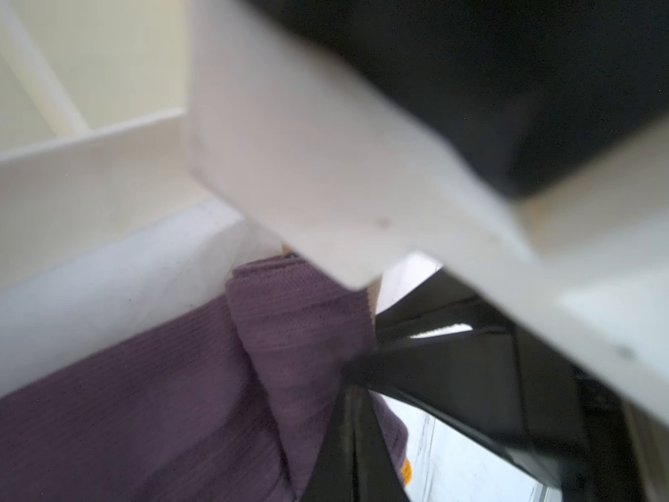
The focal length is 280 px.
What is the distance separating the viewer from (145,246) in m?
0.114

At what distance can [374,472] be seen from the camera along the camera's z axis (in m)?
0.062

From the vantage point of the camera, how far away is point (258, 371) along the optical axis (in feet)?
0.347

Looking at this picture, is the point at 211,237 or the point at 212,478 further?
the point at 211,237

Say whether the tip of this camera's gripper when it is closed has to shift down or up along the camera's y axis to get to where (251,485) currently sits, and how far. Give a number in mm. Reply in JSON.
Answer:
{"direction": "down", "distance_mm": 30}

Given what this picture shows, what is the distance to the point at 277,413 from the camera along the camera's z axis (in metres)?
0.103

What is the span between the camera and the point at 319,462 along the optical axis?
66 millimetres

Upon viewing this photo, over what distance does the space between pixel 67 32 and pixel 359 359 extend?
6.25 inches

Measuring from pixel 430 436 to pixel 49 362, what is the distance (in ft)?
0.589

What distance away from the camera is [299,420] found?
0.322 feet

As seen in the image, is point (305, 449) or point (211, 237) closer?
point (305, 449)

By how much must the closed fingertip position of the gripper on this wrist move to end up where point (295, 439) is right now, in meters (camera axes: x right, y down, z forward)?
(-0.019, 0.012, 0.005)

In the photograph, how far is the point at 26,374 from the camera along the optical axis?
0.093m

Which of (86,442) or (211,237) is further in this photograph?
(211,237)

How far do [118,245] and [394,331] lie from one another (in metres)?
0.107

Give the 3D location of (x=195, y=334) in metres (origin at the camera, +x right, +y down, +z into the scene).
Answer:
(-0.052, 0.029, 0.111)

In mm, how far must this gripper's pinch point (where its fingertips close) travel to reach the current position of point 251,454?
45

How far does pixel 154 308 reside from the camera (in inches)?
4.40

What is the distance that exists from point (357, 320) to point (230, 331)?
0.052m

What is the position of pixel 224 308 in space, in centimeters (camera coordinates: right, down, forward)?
(-4.3, 2.1, 11.7)

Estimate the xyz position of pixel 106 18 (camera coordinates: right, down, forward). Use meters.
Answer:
(-0.093, -0.089, 0.120)

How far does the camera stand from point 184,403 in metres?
0.105

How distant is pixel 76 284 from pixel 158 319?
0.089ft

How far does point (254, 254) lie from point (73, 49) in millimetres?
98

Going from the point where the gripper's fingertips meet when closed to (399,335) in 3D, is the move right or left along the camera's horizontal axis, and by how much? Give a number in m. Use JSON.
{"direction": "right", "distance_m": 0.019}
